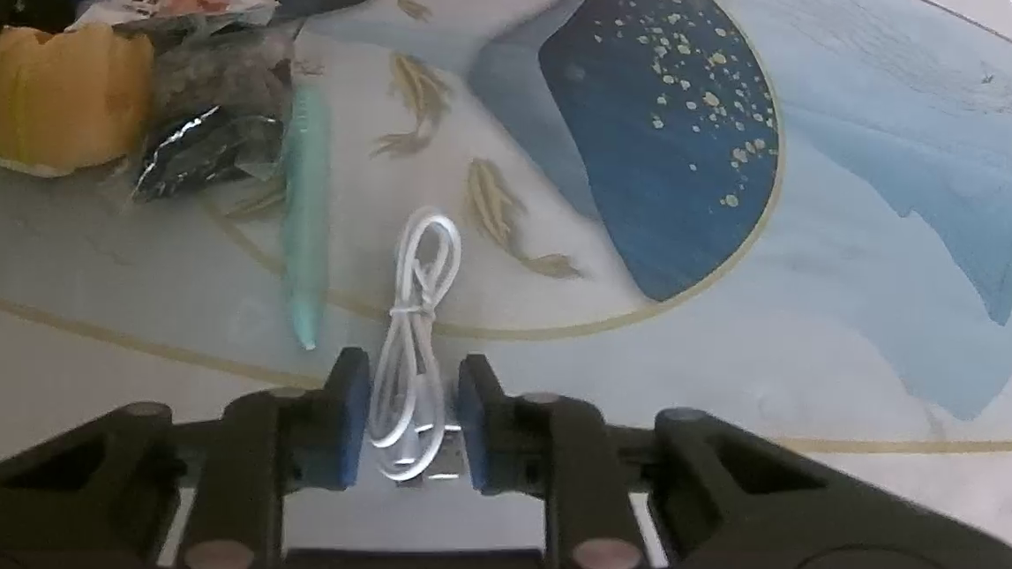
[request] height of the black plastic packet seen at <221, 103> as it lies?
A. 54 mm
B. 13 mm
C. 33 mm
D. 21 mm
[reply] C. 33 mm
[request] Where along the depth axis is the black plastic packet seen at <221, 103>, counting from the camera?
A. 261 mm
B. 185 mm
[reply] B. 185 mm
